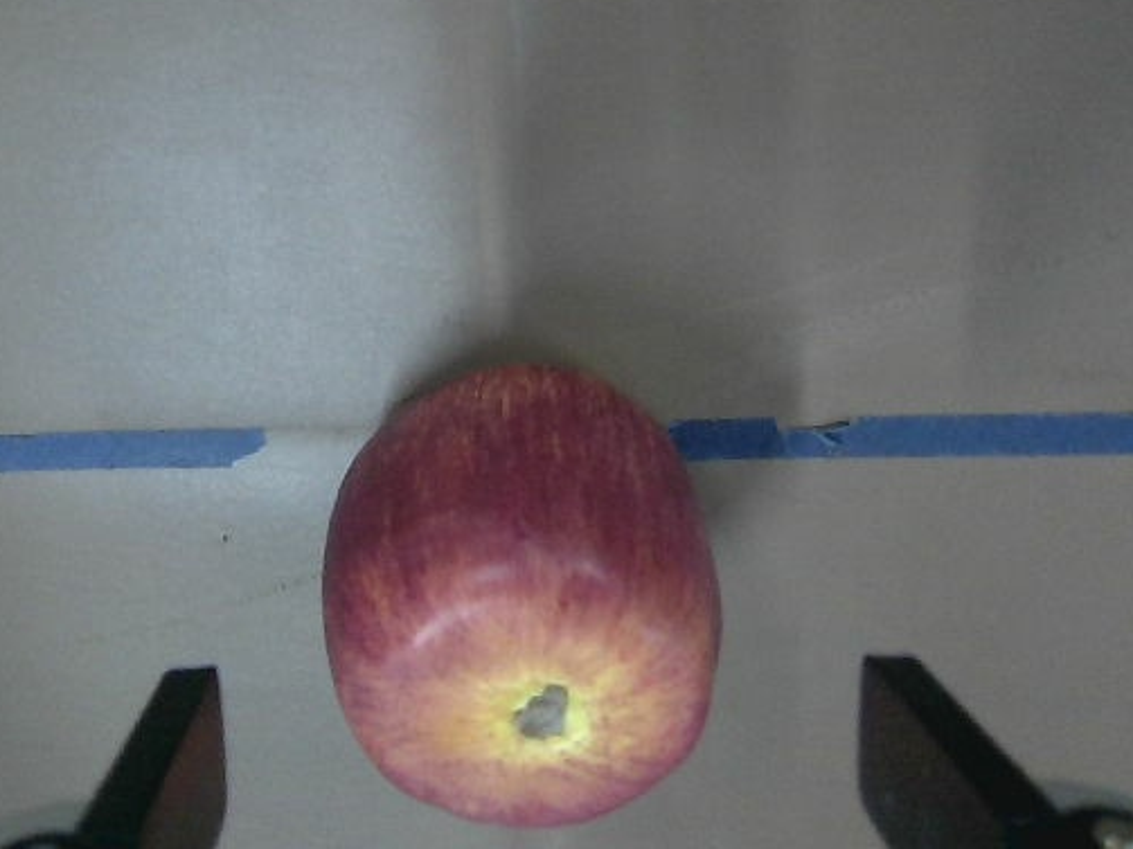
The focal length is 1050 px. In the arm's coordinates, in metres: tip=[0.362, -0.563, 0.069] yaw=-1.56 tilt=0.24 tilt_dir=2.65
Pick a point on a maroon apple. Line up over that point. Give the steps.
Maroon apple: pixel (521, 584)
Going straight down, the gripper lands at: (537, 646)
Offset right in the picture: about -0.003 m
Offset up in the picture: about 0.009 m
Picture right, in the arm's axes = (cos(yaw), sin(yaw)) = (cos(-1.56), sin(-1.56)) = (0.011, -1.000)
Picture up, in the arm's axes = (-sin(yaw), cos(yaw)) = (1.000, 0.011)
Move = offset right * picture right + offset up * picture up = -0.003 * (0.011, -1.000) + 0.009 * (1.000, 0.011) = (0.009, 0.003) m
New position = tip + move = (0.362, -0.563) + (0.009, 0.003) = (0.371, -0.560) m
Distance to move = sqrt(0.009^2 + 0.003^2) = 0.009 m
Lined up already (within 0.02 m)? 0.009 < 0.02, so yes
